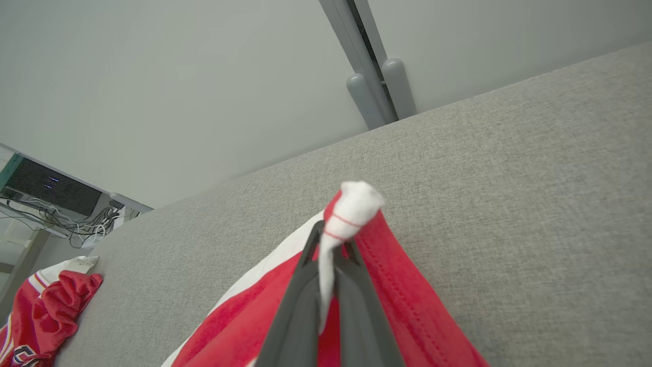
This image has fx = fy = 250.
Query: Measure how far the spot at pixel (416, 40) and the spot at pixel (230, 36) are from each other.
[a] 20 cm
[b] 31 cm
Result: b
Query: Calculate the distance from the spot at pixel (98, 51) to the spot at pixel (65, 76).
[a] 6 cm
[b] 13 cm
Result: b
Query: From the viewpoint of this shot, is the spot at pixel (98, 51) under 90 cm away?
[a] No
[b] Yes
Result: b
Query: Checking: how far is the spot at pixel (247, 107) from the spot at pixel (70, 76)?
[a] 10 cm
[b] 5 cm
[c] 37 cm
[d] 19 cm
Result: c
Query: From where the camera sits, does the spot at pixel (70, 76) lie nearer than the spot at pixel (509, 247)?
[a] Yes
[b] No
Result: b
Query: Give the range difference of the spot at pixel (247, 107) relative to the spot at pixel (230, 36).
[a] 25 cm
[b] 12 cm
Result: b
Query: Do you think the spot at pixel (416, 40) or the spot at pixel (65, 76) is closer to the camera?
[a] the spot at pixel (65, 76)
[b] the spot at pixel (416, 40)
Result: b
